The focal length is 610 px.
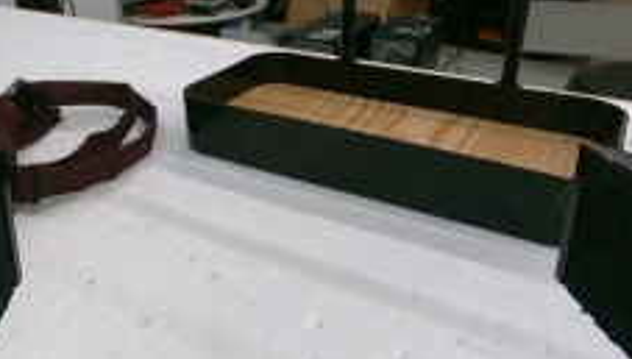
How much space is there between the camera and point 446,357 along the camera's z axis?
0.193m

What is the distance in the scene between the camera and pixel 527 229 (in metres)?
0.251

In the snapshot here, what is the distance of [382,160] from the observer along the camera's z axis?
0.265 metres

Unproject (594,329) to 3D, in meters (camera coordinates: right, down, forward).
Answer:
(0.086, 0.047, 0.208)

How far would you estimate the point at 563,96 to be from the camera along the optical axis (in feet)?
1.067

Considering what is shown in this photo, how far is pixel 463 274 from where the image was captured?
23.0 centimetres

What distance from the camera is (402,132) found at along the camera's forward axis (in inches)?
12.66

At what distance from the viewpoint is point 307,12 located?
104.18 inches

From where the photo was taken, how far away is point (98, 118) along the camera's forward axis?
348 mm

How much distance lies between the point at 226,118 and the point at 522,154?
0.142 meters

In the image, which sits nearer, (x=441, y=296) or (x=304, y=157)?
(x=441, y=296)

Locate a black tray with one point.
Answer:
(413,134)

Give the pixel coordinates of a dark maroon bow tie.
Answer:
[29, 143]

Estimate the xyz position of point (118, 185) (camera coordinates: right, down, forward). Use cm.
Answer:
(-9.4, 0.3, 27.7)

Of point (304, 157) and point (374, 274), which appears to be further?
point (304, 157)

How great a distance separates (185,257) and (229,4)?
283.0cm

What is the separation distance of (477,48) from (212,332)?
2.720m

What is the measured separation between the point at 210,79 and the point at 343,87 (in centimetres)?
8.3

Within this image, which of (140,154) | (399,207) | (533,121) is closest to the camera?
(399,207)
